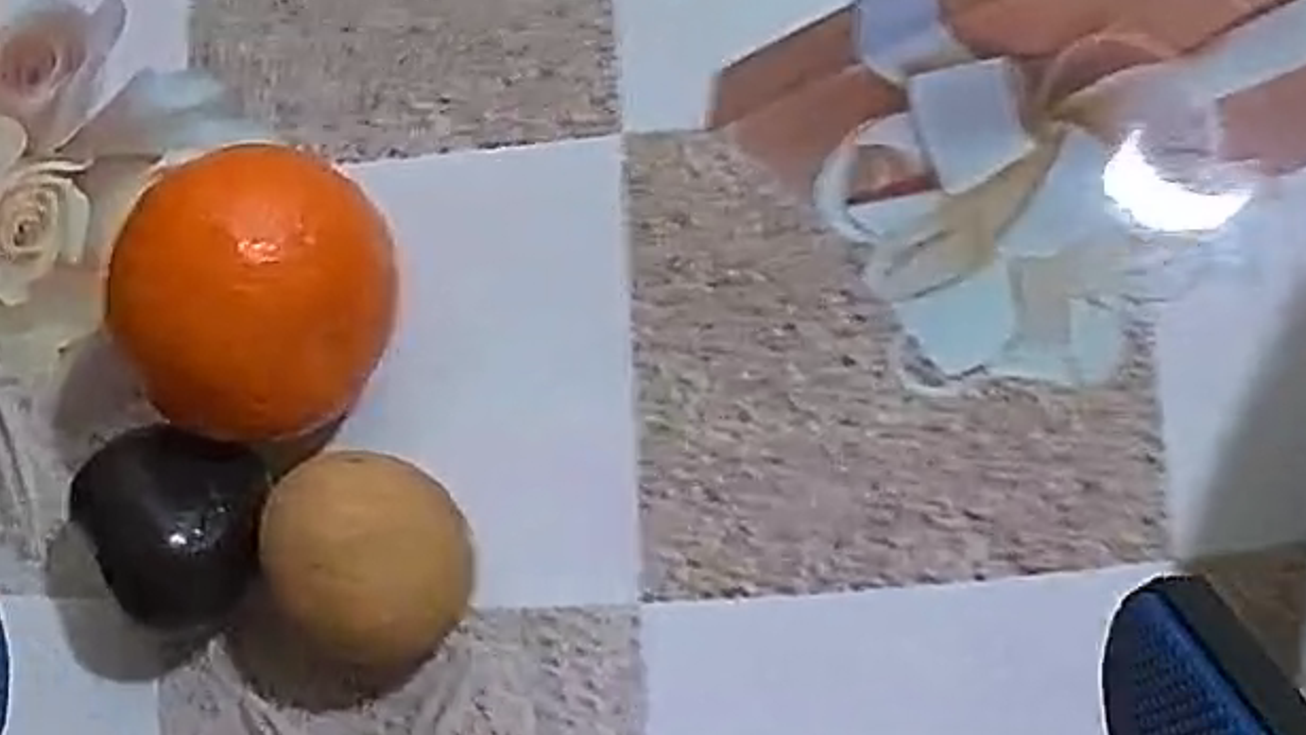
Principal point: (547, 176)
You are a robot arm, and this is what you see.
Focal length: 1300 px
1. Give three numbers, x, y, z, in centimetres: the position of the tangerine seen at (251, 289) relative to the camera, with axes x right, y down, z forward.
(-3.3, 0.9, 14.5)
